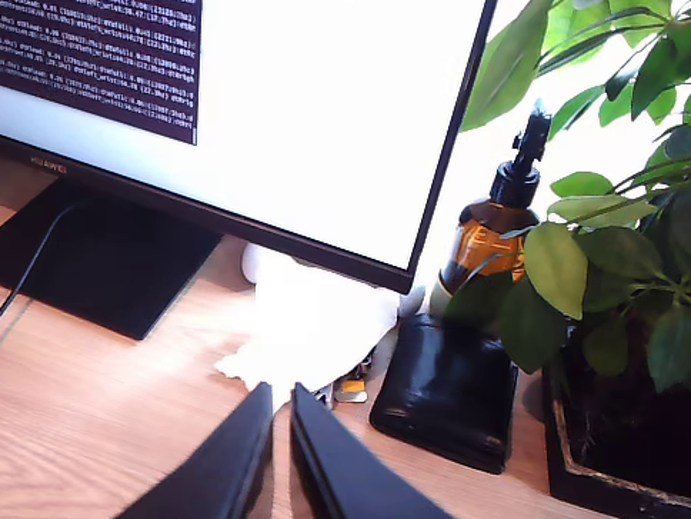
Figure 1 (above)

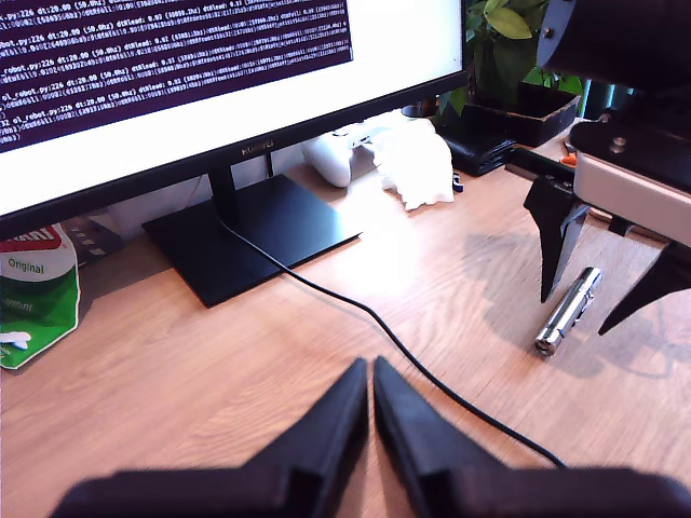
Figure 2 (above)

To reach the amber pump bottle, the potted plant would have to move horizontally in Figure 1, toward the left.
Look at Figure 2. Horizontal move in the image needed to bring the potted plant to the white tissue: left.
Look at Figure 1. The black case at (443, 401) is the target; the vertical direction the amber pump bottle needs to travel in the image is down.
